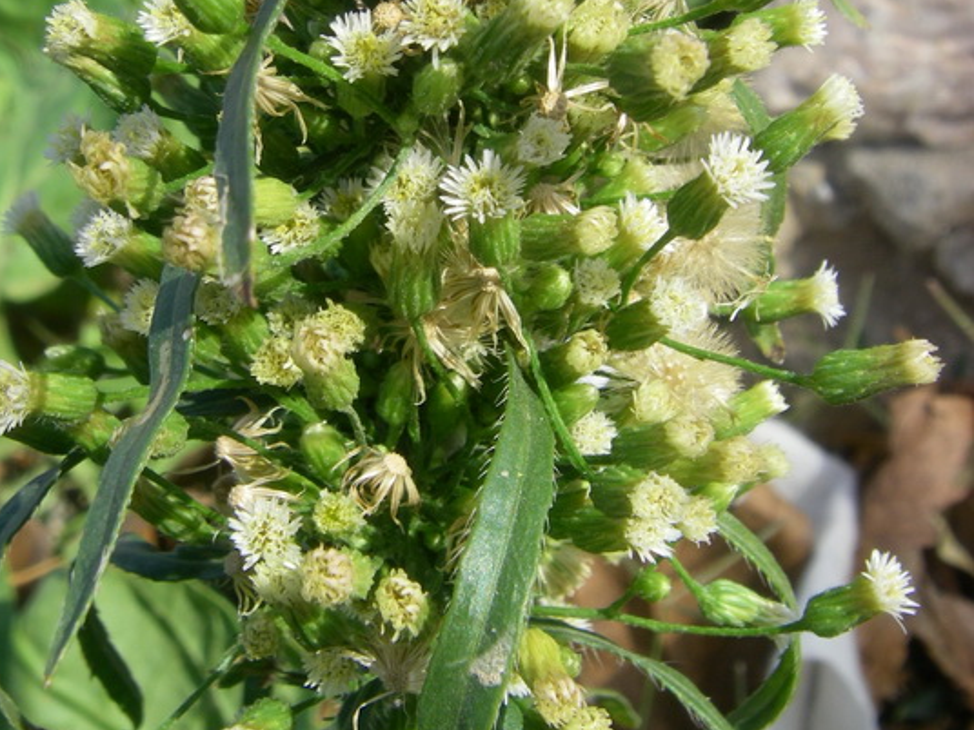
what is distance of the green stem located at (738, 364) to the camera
around 94mm
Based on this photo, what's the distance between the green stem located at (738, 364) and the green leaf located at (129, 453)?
around 31mm
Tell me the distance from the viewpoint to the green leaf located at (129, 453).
around 83mm
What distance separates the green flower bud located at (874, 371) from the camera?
around 96mm
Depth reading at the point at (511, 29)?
around 84mm
